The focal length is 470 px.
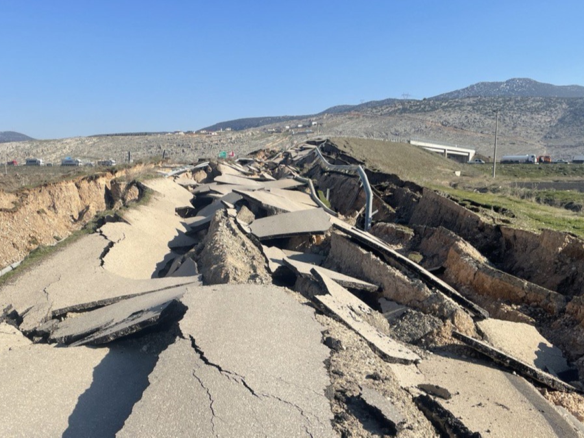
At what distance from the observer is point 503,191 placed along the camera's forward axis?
20.8 meters

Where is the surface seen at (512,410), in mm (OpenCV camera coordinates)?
(2350, 2048, 5209)

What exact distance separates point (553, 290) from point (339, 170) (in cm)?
1712

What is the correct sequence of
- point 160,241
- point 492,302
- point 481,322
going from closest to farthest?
point 481,322, point 492,302, point 160,241

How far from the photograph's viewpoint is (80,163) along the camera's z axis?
149 feet

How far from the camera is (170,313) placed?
5.47 meters

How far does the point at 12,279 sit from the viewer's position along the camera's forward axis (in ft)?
27.3

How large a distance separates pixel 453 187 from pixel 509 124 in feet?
207

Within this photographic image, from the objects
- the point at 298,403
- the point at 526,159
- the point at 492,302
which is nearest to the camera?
the point at 298,403

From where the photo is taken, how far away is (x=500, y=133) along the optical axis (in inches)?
2927

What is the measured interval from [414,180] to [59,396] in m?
18.8

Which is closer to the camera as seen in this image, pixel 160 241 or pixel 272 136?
pixel 160 241

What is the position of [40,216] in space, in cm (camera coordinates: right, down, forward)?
(-786, -8, 1406)

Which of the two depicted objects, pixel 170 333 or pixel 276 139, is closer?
pixel 170 333

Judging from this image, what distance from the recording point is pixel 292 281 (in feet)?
27.2

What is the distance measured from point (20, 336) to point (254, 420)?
4014mm

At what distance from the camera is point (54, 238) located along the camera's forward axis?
526 inches

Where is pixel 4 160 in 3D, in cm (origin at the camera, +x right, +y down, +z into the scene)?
(-3597, -733, 5595)

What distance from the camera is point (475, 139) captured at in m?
67.9

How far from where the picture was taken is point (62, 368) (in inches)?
192

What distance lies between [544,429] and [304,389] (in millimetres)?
2634

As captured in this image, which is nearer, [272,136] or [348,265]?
[348,265]

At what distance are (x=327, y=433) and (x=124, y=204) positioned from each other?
13.8 m
